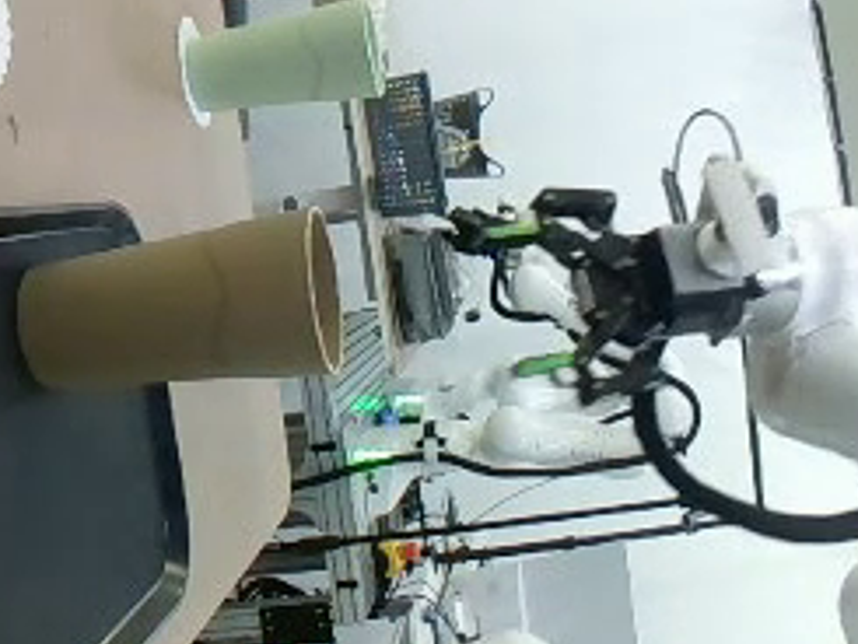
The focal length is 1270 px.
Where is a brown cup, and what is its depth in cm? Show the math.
Pixel: (236, 299)
Edges: (170, 240), (186, 379)
Size in pixels = √((186 − 170)² + (379 − 240)²) = 140 px
Actual size ≈ 6.9 cm
Depth = focal length × actual size ÷ size in pixels = 1270 × 6.9 ÷ 140 = 62.6 cm
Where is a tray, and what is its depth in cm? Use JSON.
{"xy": [50, 491], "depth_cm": 66.0}
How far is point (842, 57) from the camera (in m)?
3.93
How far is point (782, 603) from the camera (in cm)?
338.5
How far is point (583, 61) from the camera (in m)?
3.55
